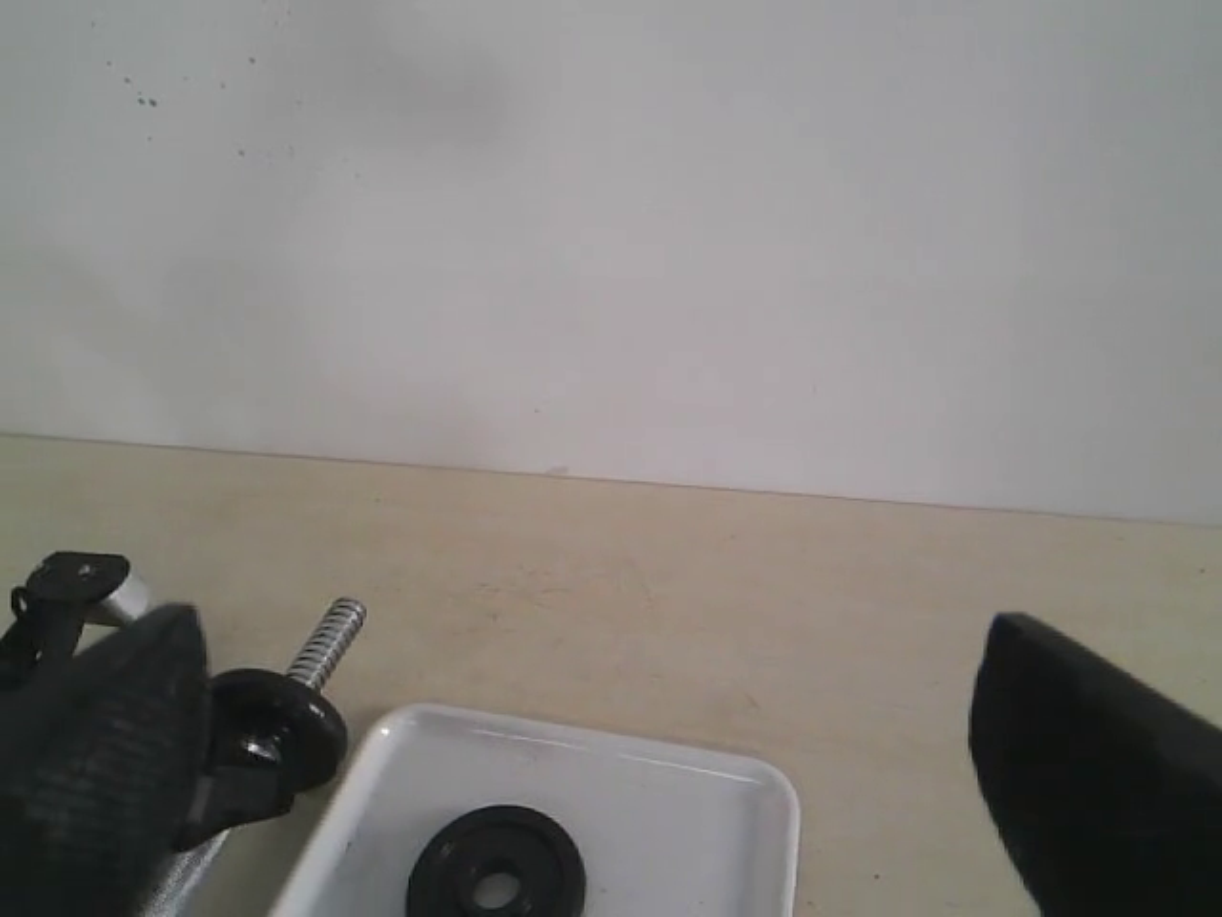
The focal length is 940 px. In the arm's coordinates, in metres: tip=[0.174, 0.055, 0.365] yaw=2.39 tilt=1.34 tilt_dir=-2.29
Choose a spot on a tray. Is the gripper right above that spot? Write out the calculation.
Tray: pixel (669, 824)
Going straight down, the gripper lands: below the picture
Error right in the picture ≈ 0.002 m
Error up in the picture ≈ 0.228 m
Picture right, in the arm's axes = (cos(yaw), sin(yaw)) = (cos(2.39), sin(2.39)) = (-0.731, 0.683)
Picture up, in the arm's axes = (-sin(yaw), cos(yaw)) = (-0.683, -0.731)
Move = error right · picture right + error up · picture up = 0.002 · (-0.731, 0.683) + 0.228 · (-0.683, -0.731) = (-0.157, -0.165) m
Goal = tip + move = (0.174, 0.055) + (-0.157, -0.165) = (0.017, -0.110) m
Distance to move = √((-0.157)² + (-0.165)²) = 0.228 m
Lined up (within 0.02 m)? 0.228 ≥ 0.02, so no
